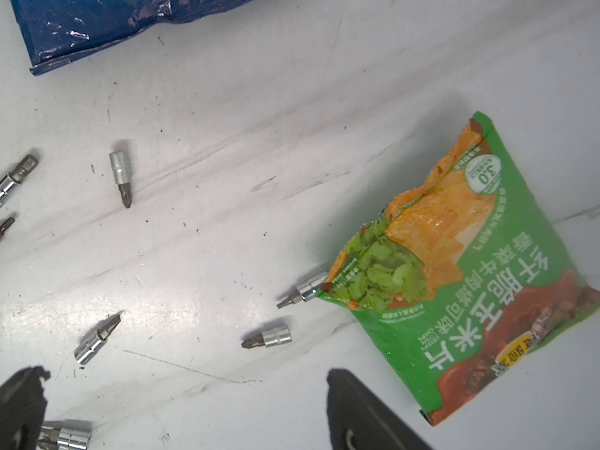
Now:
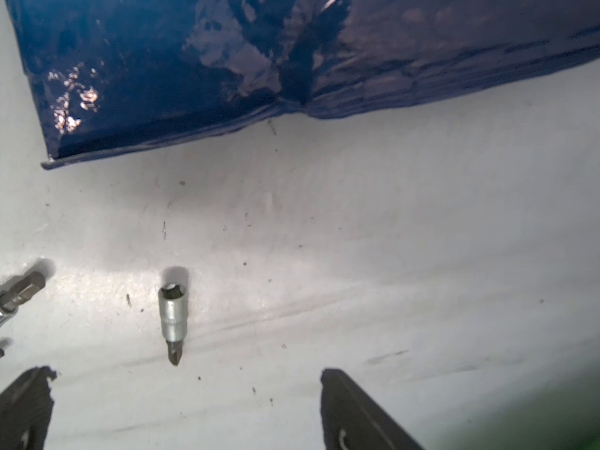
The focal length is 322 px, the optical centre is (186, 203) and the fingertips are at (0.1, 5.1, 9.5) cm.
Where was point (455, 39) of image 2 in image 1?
out of view
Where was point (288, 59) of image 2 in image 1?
out of view
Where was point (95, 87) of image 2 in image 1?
[56, 22]
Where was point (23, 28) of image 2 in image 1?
out of view
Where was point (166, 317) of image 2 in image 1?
[116, 168]
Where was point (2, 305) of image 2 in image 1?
[12, 177]
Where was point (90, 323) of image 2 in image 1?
[70, 190]
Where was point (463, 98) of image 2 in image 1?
[253, 4]
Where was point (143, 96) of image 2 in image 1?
[83, 24]
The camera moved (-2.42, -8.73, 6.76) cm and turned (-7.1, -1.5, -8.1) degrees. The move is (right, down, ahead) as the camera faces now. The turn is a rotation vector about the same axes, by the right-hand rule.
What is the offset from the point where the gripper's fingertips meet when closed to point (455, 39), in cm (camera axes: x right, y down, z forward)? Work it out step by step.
In image 1: out of view, so can't triangulate
Depth ~ 8.4 cm
Right of the camera ~ 7.1 cm
Down from the camera ~ -4.0 cm
Offset = (right, down, depth) - fingertips = (7.1, -4.0, 8.4) - (0.1, 5.1, 9.5) = (7.0, -9.1, -1.1) cm
Would closing now pinch that exact spot? no
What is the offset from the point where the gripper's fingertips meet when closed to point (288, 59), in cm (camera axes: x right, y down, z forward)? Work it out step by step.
In image 1: out of view, so can't triangulate
Depth ~ 8.7 cm
Right of the camera ~ 2.8 cm
Down from the camera ~ -3.6 cm
Offset = (right, down, depth) - fingertips = (2.8, -3.6, 8.7) - (0.1, 5.1, 9.5) = (2.7, -8.7, -0.8) cm
Would closing now pinch that exact spot? no
